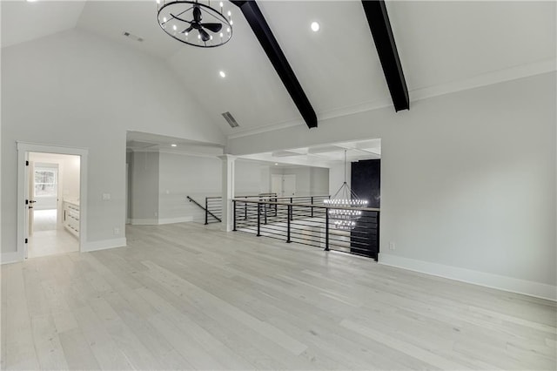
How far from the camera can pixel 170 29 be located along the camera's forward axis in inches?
198

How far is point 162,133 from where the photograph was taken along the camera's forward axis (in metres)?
6.11

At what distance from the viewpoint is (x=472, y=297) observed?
3127 millimetres

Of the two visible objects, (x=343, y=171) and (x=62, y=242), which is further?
(x=343, y=171)

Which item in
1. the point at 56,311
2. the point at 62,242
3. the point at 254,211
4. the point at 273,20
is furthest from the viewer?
the point at 254,211

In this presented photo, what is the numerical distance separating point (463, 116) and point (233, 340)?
4.20 metres

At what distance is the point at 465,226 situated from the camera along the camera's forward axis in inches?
143

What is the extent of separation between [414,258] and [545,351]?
6.48 ft

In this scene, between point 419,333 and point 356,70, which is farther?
point 356,70

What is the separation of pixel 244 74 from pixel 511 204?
5.09 m

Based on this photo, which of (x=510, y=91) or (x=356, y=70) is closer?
(x=510, y=91)

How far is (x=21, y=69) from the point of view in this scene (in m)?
4.36

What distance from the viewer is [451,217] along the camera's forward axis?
375 cm

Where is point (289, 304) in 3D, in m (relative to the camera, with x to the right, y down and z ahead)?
(0.13, 1.39, 2.89)

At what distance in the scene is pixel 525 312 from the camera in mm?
2766

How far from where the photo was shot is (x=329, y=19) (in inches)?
147

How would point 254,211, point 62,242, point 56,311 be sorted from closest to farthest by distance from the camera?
point 56,311 < point 62,242 < point 254,211

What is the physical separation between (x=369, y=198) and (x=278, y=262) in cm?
742

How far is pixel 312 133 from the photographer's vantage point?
551cm

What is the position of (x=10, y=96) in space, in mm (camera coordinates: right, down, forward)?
(-4624, -1541, 4270)

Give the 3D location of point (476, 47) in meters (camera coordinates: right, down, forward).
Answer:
(2.61, -1.82, 3.25)

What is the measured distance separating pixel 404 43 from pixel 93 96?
19.4 ft

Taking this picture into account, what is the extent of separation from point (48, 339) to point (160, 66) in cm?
583
